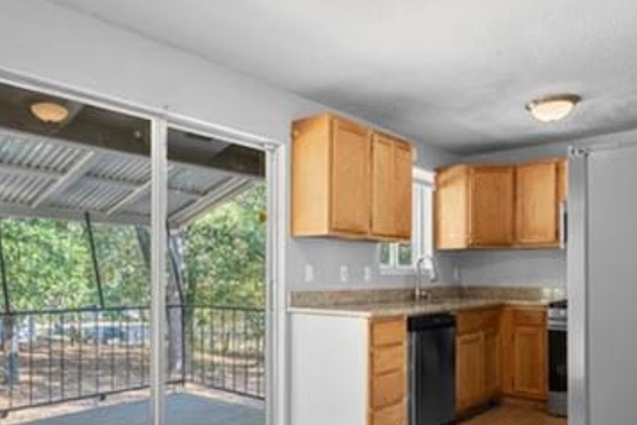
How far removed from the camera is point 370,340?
11.7ft

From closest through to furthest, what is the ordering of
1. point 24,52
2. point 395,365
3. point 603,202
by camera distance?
point 24,52 → point 603,202 → point 395,365

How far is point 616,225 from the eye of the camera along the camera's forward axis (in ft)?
9.96

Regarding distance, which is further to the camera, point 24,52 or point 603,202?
point 603,202

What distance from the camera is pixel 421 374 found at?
3.95m

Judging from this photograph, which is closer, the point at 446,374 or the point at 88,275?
the point at 88,275

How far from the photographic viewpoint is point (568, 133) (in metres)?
5.70

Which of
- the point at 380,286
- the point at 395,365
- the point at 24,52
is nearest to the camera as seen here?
the point at 24,52

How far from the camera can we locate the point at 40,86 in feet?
8.81

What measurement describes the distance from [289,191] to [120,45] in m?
1.57

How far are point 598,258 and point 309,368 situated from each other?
1.91m

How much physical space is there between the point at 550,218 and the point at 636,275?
2.73 meters

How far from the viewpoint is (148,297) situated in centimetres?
309

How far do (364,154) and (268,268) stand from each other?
3.71ft

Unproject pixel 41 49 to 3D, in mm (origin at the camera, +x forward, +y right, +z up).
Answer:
(2638, -1344, 788)

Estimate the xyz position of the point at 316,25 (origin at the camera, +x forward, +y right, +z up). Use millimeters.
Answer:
(3102, -22, 1001)

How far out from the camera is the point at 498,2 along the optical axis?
2.91 m

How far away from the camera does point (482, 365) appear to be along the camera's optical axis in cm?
495

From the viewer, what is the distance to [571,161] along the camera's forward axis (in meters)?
3.21

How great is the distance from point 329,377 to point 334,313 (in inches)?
17.3

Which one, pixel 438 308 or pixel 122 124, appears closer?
pixel 122 124

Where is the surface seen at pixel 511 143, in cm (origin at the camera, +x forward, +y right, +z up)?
(604, 197, 69)

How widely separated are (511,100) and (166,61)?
8.86ft
